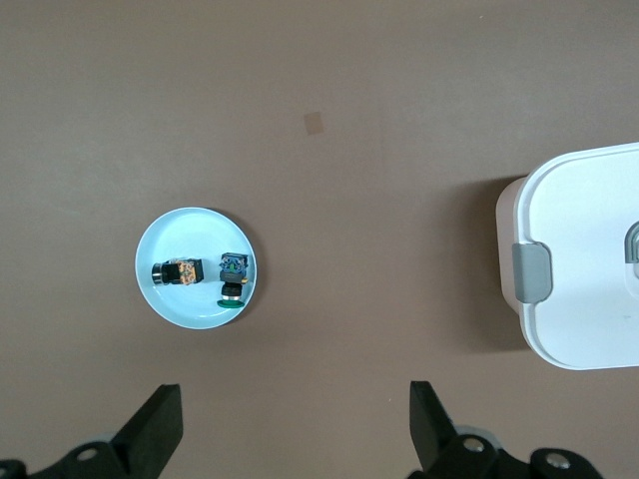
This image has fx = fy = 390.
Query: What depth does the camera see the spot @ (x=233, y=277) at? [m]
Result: 0.558 metres.
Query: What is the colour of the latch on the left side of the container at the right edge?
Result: The latch is grey.
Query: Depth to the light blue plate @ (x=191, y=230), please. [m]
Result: 0.580 metres.
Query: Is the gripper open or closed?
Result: The gripper is open.
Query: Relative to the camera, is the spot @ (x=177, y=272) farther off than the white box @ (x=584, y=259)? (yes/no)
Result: Yes.
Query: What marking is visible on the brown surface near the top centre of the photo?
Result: A small tan rectangular patch
